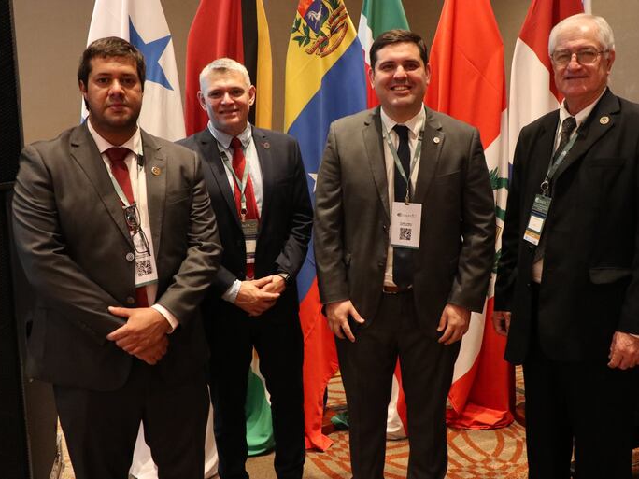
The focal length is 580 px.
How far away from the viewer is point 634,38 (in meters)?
3.72

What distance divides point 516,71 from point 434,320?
1728mm

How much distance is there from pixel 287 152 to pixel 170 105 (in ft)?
2.66

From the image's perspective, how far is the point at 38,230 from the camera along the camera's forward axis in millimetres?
1651

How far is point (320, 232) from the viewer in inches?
80.2

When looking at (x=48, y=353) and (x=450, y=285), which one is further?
(x=450, y=285)

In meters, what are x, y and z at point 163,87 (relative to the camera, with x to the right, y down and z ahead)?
(-0.75, -0.74, 2.80)

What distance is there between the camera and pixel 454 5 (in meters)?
3.09

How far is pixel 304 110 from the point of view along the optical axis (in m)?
3.02

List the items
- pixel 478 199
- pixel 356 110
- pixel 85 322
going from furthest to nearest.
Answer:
pixel 356 110 → pixel 478 199 → pixel 85 322

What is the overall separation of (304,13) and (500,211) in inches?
58.3

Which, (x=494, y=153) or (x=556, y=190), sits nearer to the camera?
(x=556, y=190)

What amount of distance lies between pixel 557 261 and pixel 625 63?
105 inches

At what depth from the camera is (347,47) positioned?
3.00 m

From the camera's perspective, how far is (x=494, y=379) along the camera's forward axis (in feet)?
10.8

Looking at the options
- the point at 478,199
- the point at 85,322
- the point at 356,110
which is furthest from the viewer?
the point at 356,110

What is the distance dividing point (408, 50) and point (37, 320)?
145 centimetres

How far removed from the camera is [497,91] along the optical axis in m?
3.09

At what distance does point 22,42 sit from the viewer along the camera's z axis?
4.14 m

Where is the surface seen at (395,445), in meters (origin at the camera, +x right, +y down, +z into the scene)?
(0.41, 1.11, 3.08)

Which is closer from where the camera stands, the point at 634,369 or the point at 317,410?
the point at 634,369

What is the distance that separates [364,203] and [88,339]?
0.97 meters

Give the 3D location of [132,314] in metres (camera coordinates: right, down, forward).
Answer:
(-0.55, 0.22, 1.71)
